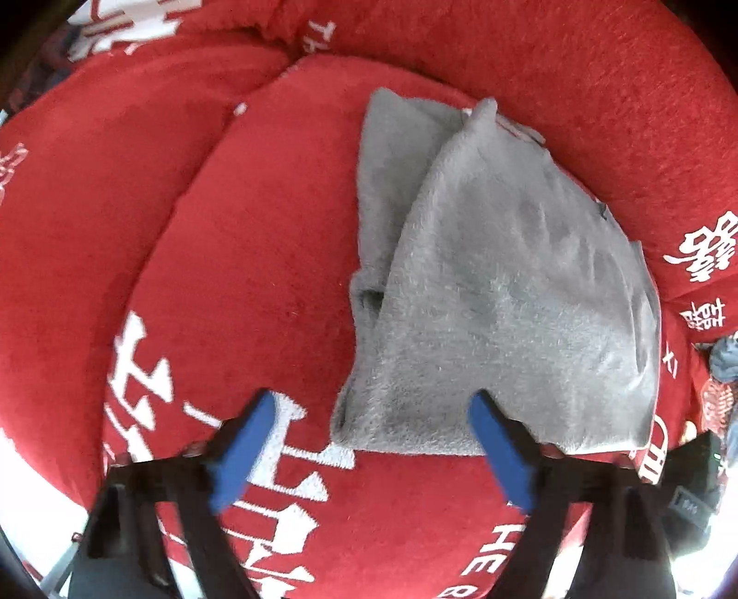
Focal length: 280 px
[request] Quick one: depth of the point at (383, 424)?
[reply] 13.4 centimetres, roughly.
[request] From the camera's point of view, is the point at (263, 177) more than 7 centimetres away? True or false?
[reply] true
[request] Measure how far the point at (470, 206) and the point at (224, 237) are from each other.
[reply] Close to 15.6 centimetres.
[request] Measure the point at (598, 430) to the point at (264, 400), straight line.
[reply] Around 26.6 centimetres, point to point.
